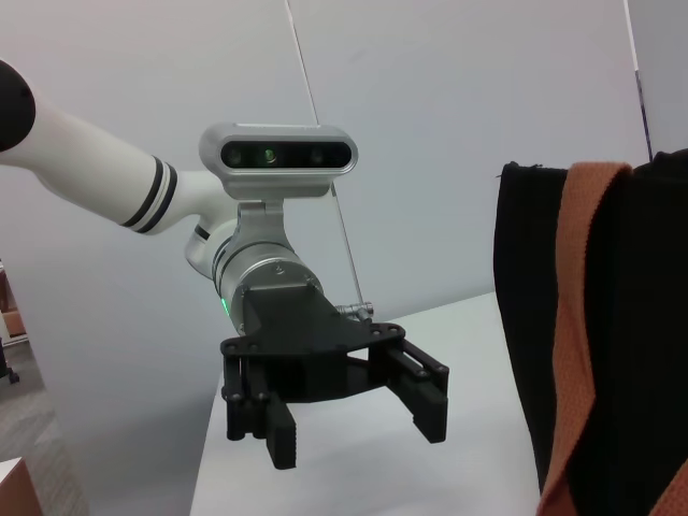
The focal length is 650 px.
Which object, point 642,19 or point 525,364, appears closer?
point 525,364

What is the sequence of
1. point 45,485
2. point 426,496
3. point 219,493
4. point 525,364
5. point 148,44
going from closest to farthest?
point 525,364 < point 426,496 < point 219,493 < point 148,44 < point 45,485

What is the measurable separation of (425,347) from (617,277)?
0.471 metres

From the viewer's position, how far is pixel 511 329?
288mm

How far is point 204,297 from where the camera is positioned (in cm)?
80.3

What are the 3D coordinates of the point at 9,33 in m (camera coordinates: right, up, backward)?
(-0.380, 0.251, -0.728)

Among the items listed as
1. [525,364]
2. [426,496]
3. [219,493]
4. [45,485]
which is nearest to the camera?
[525,364]

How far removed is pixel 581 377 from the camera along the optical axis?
253 mm

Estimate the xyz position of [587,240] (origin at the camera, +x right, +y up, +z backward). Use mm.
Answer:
(87, 7, -241)

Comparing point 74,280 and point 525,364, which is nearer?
point 525,364

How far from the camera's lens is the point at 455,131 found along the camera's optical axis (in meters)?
0.818

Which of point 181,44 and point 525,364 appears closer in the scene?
point 525,364

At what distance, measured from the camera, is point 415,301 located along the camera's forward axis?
0.844m

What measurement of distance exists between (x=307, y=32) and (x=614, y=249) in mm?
615

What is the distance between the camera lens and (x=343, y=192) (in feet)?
2.657

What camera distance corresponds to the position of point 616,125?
847mm

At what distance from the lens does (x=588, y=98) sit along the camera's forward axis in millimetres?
835

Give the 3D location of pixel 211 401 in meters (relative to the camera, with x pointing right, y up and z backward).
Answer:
(-0.177, -0.179, -0.825)

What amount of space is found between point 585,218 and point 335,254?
23.28 inches

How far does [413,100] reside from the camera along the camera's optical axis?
803 millimetres

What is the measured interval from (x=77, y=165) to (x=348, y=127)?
0.405 metres

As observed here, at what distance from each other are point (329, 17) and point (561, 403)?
2.048ft

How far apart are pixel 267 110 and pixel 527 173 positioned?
1.861 ft
